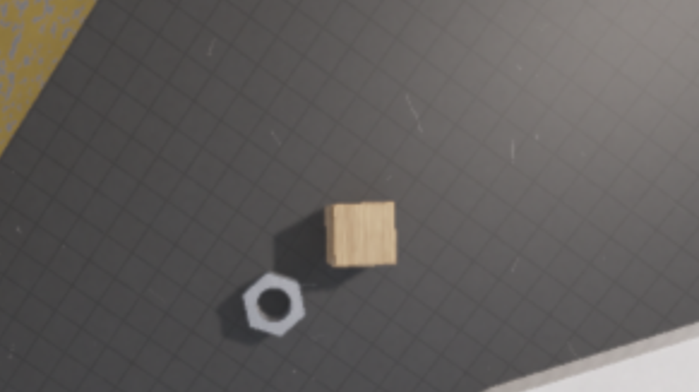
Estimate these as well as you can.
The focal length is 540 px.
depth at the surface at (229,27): 380 mm.
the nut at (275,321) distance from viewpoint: 363 mm.
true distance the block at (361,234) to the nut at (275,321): 86 mm.
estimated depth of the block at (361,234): 350 mm.
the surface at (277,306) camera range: 379 mm.
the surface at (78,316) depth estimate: 355 mm.
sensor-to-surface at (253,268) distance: 377 mm.
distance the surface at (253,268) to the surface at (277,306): 33 mm.
